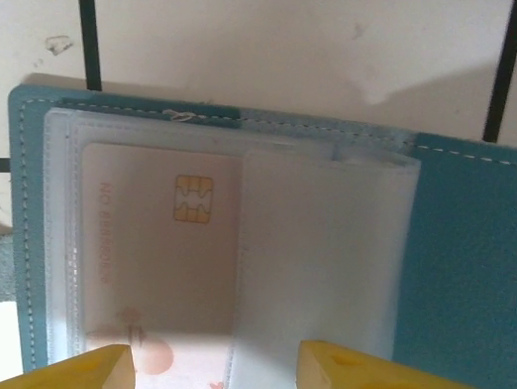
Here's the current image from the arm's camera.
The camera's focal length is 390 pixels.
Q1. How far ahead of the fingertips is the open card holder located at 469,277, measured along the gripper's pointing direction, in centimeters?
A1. I'd say 2.0 centimeters.

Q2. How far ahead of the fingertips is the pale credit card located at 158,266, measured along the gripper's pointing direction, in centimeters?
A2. I'd say 1.7 centimeters.

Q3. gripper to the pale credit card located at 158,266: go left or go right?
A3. The answer is left.

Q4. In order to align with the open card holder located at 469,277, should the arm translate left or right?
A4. The open card holder located at 469,277? right.

